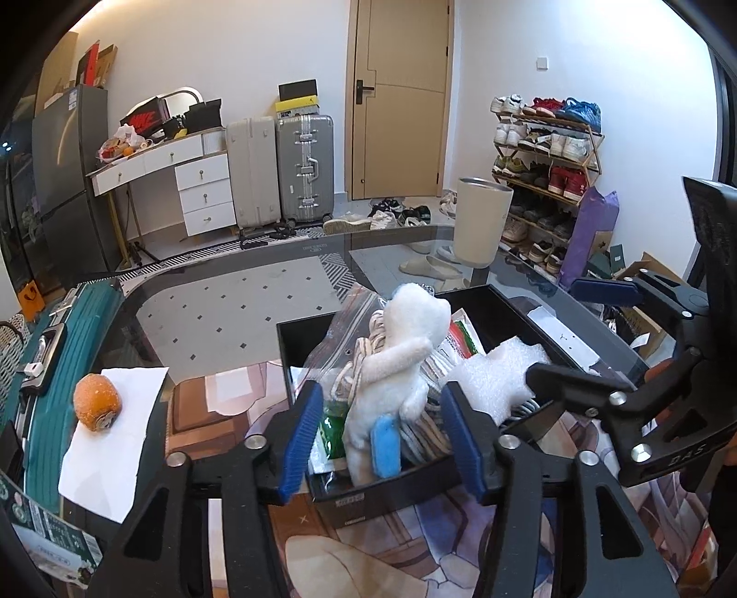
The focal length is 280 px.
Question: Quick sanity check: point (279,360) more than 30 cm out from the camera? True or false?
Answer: False.

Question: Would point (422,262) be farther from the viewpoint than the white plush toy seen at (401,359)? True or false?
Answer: True.

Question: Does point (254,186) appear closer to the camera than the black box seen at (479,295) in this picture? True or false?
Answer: False.

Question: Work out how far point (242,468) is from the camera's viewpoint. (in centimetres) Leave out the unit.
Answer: 6.3

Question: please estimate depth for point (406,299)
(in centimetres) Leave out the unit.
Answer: 14.3

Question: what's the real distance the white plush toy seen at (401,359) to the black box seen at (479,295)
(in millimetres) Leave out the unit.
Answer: 130

